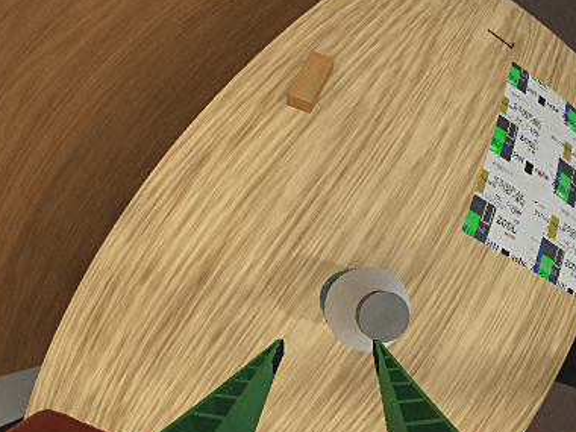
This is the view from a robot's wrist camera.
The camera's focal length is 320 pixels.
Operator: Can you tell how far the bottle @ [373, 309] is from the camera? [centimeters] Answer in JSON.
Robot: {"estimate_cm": 16.9}
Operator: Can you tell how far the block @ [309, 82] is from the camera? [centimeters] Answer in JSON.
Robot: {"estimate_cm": 32.7}
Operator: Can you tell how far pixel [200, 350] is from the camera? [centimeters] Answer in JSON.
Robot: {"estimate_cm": 30.5}
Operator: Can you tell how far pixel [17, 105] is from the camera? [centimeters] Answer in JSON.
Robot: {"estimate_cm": 22.3}
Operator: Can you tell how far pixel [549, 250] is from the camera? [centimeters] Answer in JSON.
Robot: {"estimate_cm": 30.2}
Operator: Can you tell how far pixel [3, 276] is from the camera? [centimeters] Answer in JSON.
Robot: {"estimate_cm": 30.5}
